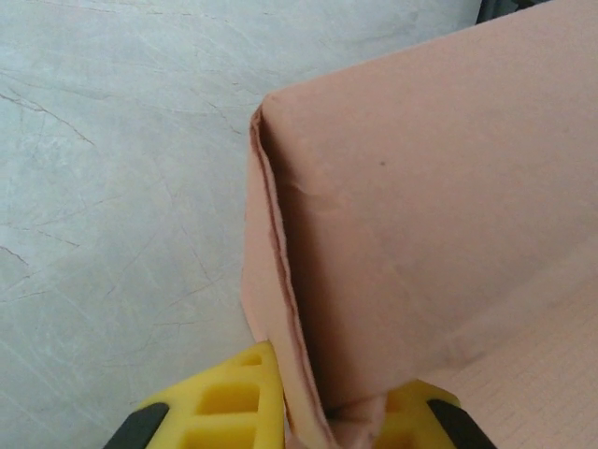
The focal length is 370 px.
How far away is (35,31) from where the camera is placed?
0.18 meters

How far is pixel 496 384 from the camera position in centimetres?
13.7

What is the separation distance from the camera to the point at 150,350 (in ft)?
0.41

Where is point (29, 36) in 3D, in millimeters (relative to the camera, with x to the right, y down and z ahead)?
(-127, -91, 175)

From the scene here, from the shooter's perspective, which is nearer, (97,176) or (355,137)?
(355,137)

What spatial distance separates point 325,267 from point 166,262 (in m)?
0.09

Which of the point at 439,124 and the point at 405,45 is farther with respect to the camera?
the point at 405,45

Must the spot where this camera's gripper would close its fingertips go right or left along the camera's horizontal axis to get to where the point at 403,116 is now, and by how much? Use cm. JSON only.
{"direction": "right", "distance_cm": 1.9}

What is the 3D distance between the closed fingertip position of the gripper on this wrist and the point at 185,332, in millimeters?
53

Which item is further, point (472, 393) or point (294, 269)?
point (472, 393)

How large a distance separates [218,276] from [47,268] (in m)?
0.06

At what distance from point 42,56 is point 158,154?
3.10 inches

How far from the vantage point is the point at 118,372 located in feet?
0.39

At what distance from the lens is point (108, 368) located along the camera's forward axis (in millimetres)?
120

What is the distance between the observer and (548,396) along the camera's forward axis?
13.9cm

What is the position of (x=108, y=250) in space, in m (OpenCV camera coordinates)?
(-0.069, 0.009, 0.137)

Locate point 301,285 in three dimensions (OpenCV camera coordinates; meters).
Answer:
(0.001, 0.011, 0.065)

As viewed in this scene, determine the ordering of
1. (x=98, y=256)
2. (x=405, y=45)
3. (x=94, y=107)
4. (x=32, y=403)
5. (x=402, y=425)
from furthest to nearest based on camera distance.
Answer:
(x=405, y=45) > (x=94, y=107) > (x=98, y=256) > (x=32, y=403) > (x=402, y=425)

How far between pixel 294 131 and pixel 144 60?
0.15 m

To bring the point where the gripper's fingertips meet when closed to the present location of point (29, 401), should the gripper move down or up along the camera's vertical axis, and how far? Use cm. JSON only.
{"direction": "down", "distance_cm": 2.0}

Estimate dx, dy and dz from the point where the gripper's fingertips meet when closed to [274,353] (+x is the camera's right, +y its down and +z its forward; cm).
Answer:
(-0.5, -0.7, -1.1)

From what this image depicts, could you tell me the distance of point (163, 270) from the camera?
0.448 ft

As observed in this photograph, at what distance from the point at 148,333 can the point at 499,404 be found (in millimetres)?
131

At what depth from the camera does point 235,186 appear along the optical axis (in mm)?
156

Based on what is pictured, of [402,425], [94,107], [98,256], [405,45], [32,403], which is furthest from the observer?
[405,45]

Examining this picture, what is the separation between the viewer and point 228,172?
0.16 m
